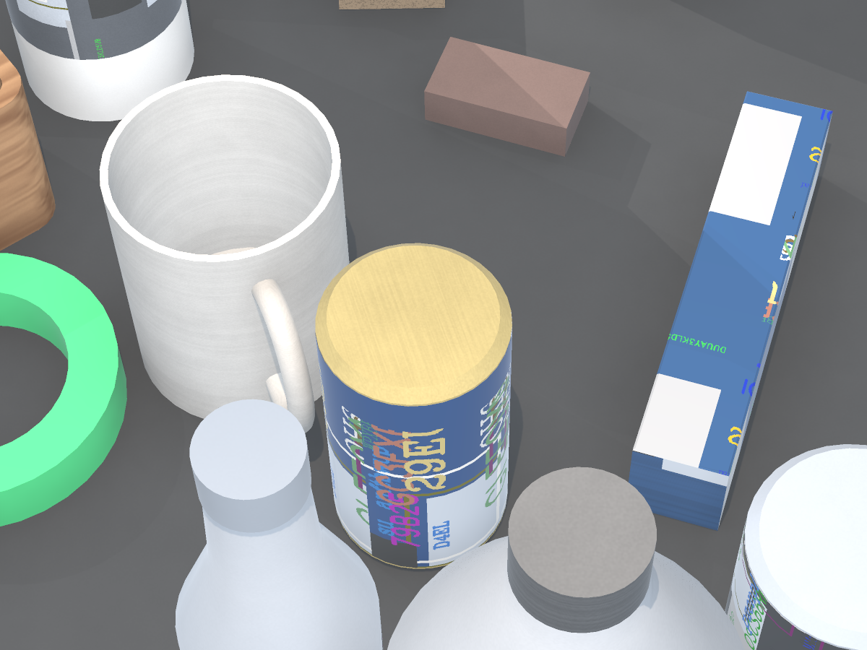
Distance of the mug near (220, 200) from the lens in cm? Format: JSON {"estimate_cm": 80.2}
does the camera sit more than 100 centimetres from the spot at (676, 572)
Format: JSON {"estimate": false}
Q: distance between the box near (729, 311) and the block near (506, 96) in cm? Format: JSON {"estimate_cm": 15.6}
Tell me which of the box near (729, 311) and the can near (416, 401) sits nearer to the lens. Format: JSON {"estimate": "can"}
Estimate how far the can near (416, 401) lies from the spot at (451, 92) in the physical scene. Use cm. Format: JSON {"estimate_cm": 24.3}
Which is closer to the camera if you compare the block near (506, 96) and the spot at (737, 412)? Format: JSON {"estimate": "spot at (737, 412)"}
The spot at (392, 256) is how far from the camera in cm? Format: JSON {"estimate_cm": 67.9}
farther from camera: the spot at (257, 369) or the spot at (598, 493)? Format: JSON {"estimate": "spot at (257, 369)"}
